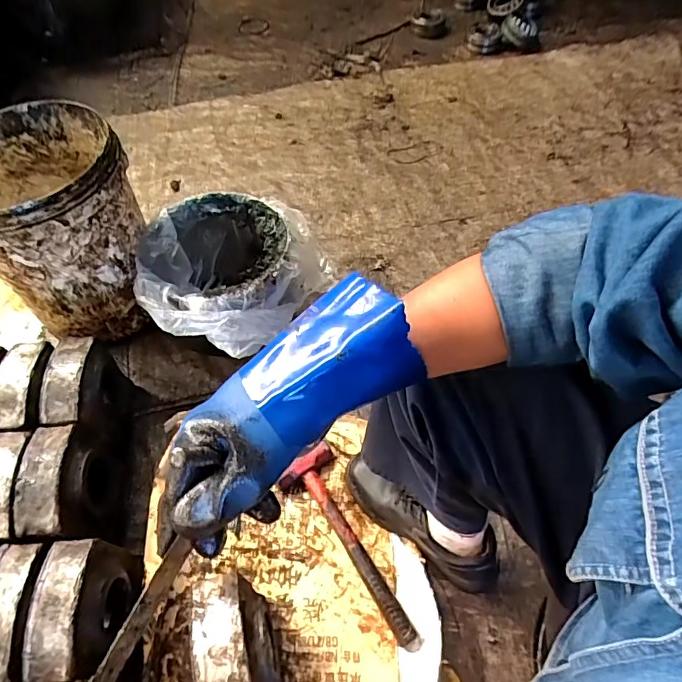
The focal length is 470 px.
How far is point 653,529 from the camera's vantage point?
0.789ft

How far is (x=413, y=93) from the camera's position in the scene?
121.1cm

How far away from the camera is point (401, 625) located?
647 mm

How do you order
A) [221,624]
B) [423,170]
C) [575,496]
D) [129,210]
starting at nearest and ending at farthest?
[575,496] → [221,624] → [129,210] → [423,170]

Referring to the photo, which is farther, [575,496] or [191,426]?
[575,496]

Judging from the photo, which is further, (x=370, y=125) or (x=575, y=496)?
(x=370, y=125)

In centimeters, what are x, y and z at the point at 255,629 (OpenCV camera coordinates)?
(-10.1, 34.0, 53.2)

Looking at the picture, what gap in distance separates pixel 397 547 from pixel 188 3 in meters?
1.73

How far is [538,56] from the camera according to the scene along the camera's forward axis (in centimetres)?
120.0

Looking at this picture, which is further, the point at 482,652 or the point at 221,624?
the point at 482,652

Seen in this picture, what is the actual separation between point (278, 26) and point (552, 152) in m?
0.85

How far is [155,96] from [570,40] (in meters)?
1.08

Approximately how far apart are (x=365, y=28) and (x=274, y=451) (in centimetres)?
130.5

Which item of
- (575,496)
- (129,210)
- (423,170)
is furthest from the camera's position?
(423,170)

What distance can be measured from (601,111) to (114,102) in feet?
4.18

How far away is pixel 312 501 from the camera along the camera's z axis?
30.10 inches

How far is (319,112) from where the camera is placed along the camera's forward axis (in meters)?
1.23

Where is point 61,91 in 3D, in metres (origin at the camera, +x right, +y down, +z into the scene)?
(-0.916, -0.811, 1.514)

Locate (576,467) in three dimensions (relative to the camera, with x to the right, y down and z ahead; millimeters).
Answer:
(190, 103, 394)

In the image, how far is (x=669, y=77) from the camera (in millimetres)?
1203

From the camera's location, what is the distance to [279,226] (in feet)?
2.88

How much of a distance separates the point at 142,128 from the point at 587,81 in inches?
44.09

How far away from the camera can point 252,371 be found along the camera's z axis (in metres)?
0.33
